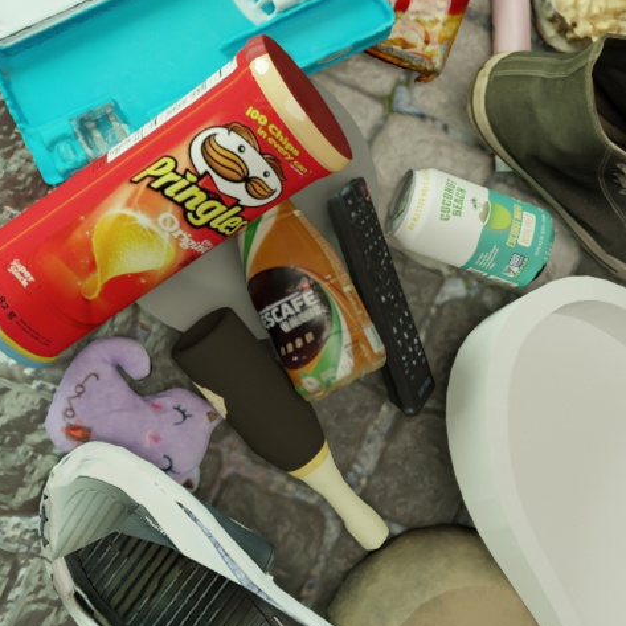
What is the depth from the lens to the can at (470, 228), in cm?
78.8
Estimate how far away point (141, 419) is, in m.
0.713
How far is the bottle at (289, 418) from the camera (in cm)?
75.2
